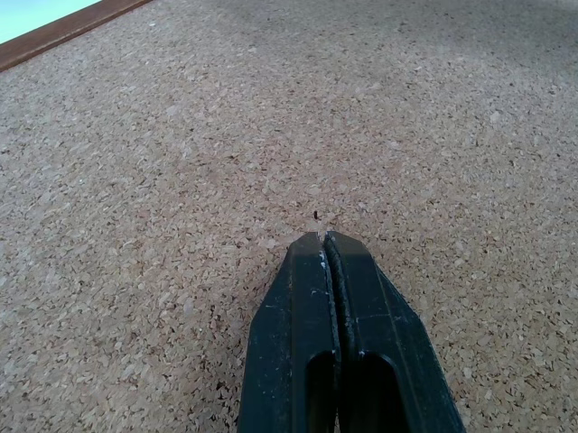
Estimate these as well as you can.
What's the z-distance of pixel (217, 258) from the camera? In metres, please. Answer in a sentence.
The range from the camera to pixel (217, 258) is 0.106 m.
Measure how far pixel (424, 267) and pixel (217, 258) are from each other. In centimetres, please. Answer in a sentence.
distance from pixel (424, 267) to pixel (217, 258) is roughly 6.1 cm
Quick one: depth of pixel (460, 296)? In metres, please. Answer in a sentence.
The range from the camera to pixel (460, 296) is 0.099 m.
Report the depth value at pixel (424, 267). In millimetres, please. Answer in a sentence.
The estimated depth of pixel (424, 267) from the camera is 105 mm.
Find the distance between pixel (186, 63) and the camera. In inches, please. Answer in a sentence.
The distance between the lens and pixel (186, 63) is 6.4 in.
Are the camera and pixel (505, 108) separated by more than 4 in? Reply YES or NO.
YES
